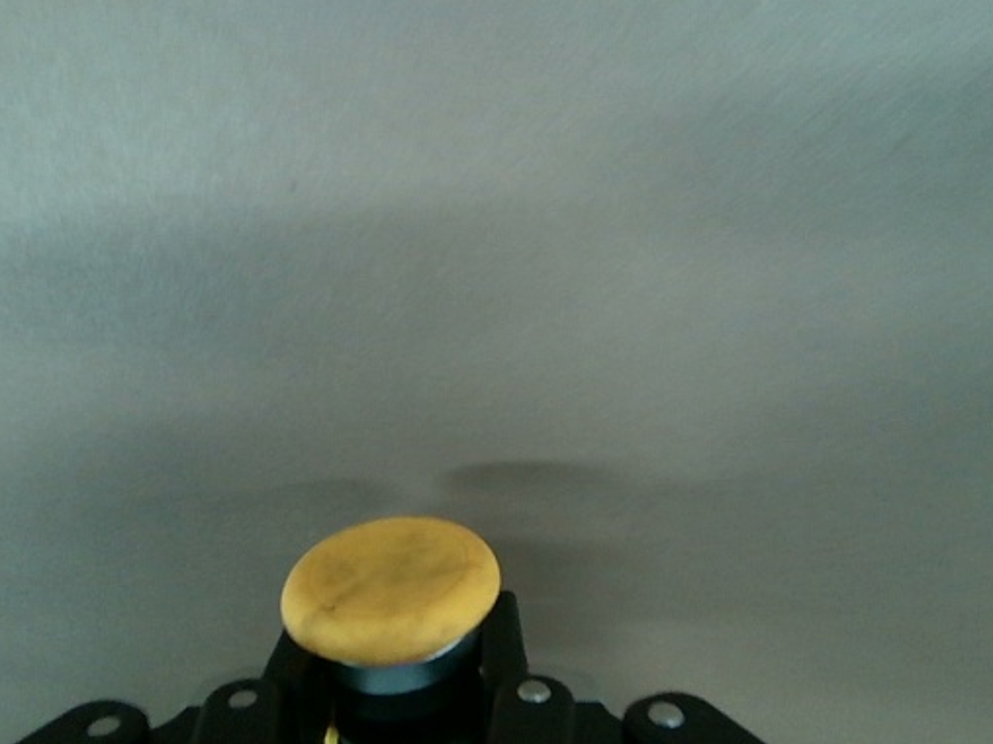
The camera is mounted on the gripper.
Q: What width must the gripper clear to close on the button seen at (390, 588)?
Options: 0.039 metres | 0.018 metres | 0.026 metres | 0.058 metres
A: 0.039 metres
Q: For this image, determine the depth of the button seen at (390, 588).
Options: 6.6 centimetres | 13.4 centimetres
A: 13.4 centimetres
